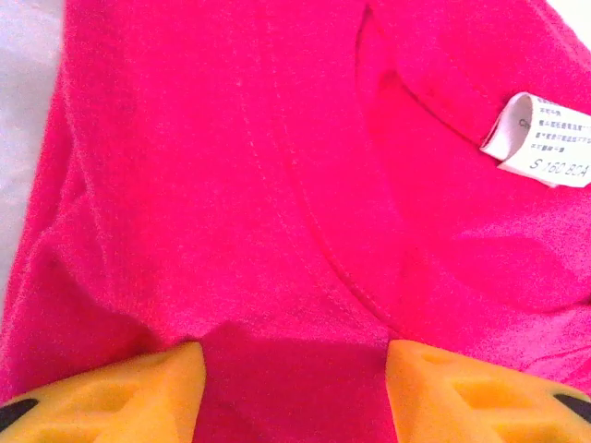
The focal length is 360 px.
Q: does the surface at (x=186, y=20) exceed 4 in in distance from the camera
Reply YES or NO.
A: NO
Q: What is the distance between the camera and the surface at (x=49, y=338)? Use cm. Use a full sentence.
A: Along the camera's viewing axis, the surface at (x=49, y=338) is 8 cm out.
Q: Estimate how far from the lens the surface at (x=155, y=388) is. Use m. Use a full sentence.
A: From the viewpoint of this photo, the surface at (x=155, y=388) is 0.07 m away.
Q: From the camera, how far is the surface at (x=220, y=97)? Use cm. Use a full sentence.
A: The estimated depth of the surface at (x=220, y=97) from the camera is 8 cm.
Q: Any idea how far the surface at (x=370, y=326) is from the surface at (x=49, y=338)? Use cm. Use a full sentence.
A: A straight line from the surface at (x=370, y=326) to the surface at (x=49, y=338) would be 8 cm long.
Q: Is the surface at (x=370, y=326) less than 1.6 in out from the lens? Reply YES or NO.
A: NO
